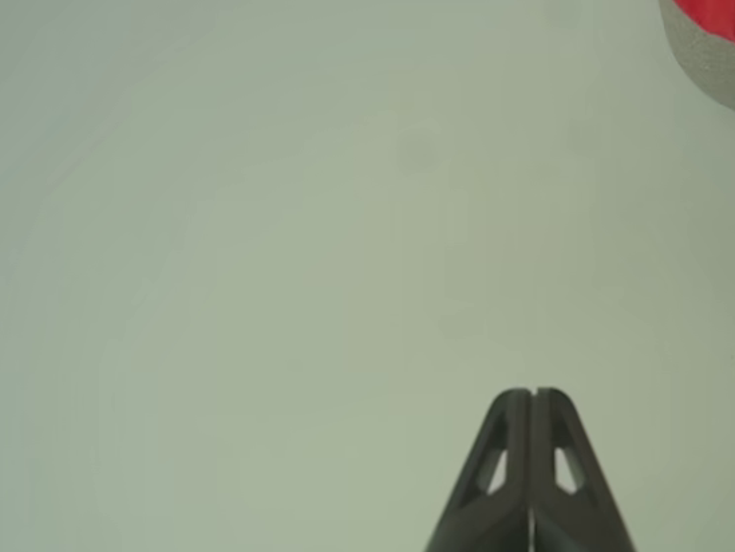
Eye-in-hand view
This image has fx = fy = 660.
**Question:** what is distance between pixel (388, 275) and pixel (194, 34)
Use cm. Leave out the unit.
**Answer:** 21.2

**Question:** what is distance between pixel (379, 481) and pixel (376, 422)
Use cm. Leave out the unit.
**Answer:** 6.3

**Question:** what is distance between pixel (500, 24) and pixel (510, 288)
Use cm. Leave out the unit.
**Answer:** 20.1

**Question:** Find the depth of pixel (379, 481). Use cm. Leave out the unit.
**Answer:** 62.8

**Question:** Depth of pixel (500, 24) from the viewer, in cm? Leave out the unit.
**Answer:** 51.2

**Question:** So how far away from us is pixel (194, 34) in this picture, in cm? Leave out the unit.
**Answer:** 54.1

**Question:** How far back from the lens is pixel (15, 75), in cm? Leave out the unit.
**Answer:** 56.0

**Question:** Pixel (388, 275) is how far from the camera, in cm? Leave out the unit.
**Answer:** 57.5

